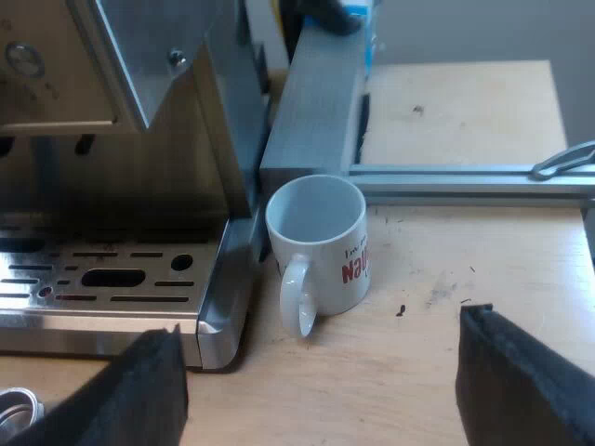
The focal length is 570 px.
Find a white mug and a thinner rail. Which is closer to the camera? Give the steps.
White mug: pixel (315, 246), depth: about 43.3 cm
Thinner rail: pixel (465, 177), depth: about 55.1 cm
Compare the depths: 43.3 < 55.1
Answer: white mug
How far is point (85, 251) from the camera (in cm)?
51.3
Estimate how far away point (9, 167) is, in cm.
52.1
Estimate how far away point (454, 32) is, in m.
0.899
